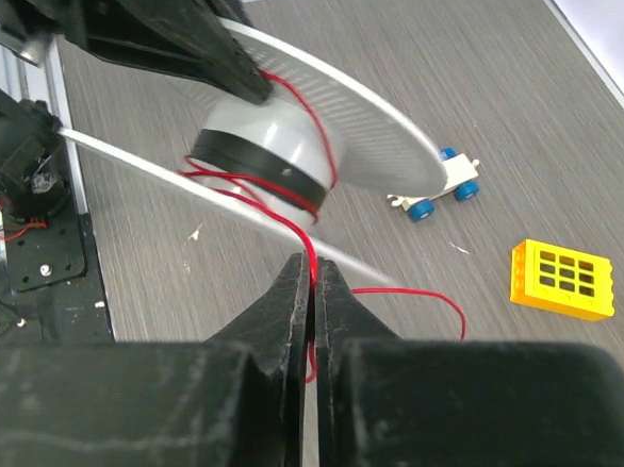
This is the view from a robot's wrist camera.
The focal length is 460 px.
Operator: With equal real widths, which would appear narrower in the image: the white perforated spool near (392,164) or the yellow brick near (561,278)?
[A] the white perforated spool [B] the yellow brick
Robot: B
Operator: A tool is carried from the yellow brick near (561,278) straight over to the white perforated spool near (392,164). Does it head right or left in the picture?
[A] left [B] right
Robot: A
Operator: Suppose the image is rotated so its right edge becomes the top edge. Would the white perforated spool near (392,164) be below or above the yellow brick near (561,278)?
[A] below [B] above
Robot: A
Operator: If a flash went off at the camera, which object would its light reach first, the white perforated spool near (392,164) or the yellow brick near (561,278)?
[A] the yellow brick [B] the white perforated spool
Robot: B
